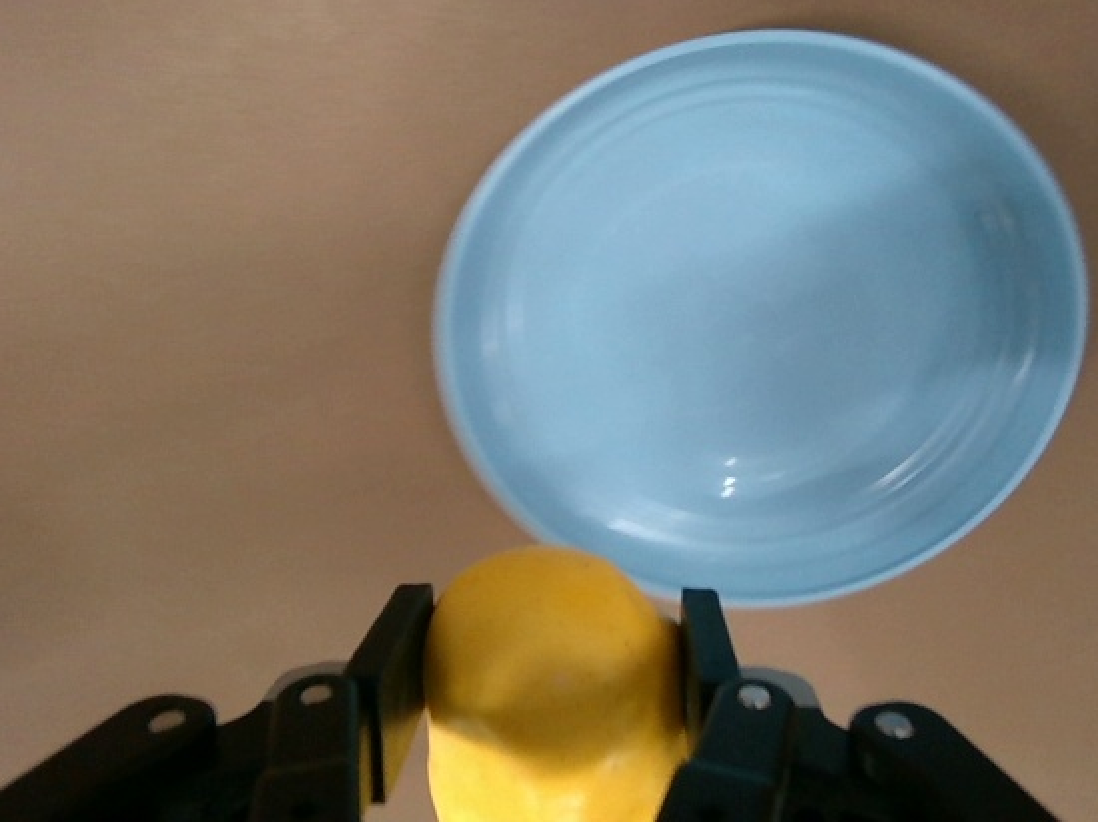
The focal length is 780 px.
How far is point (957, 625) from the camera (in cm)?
31.4
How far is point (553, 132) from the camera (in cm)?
22.8
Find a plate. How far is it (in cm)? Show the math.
Location: (759, 308)
Edges: (436, 317), (1085, 317)
Size in the image = 1085 - 436 = 649 px
Actual size ≈ 20.0 cm
Distance from the camera = focal length × actual size / size in the image = 780 × 20.0 / 649 = 24.0 cm
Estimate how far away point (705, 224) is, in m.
0.246
